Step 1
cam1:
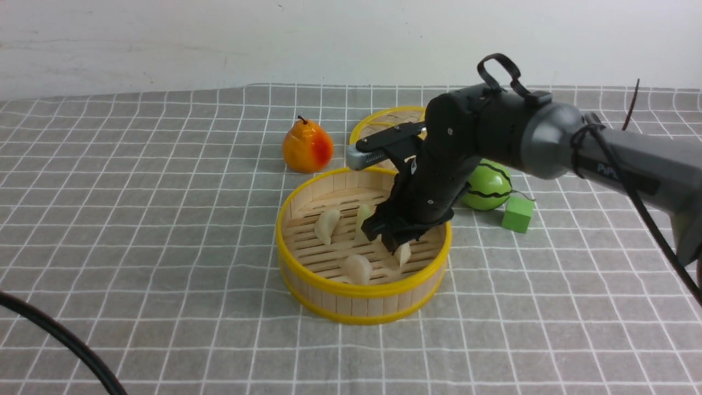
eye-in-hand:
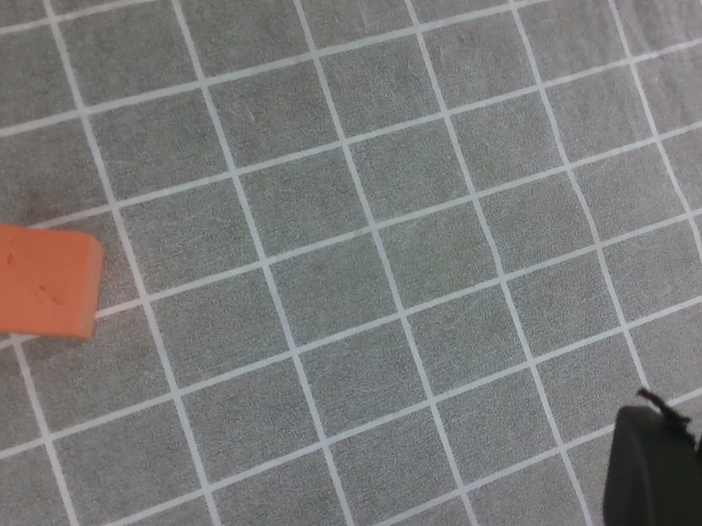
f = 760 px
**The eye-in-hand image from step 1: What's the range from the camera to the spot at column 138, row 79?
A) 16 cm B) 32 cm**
B)

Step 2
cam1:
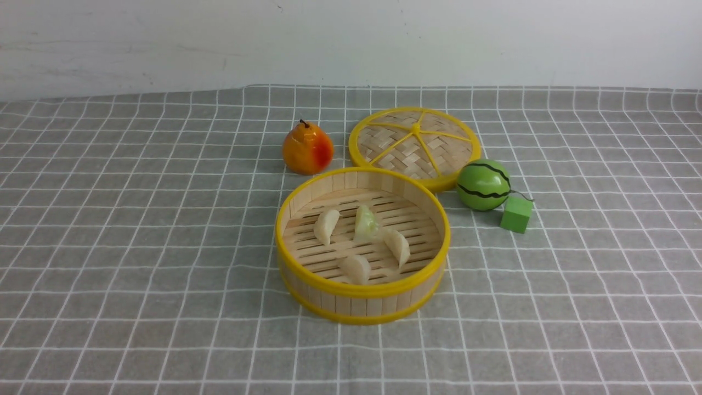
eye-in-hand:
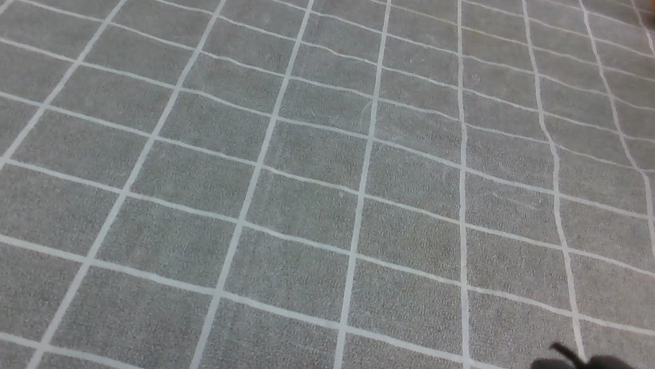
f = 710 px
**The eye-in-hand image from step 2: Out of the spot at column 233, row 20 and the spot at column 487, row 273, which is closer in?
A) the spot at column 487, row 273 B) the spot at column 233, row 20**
A)

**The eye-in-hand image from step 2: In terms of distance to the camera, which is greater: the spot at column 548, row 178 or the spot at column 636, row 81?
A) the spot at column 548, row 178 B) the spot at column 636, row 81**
B)

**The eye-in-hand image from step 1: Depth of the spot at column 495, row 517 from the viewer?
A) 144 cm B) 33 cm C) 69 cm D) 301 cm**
B)

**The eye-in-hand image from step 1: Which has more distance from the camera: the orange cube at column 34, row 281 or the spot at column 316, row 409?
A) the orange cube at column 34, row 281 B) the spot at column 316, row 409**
B)

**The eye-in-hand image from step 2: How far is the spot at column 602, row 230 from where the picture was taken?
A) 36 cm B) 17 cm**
A)

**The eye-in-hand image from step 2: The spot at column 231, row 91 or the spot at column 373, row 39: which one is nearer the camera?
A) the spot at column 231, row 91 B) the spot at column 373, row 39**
A)

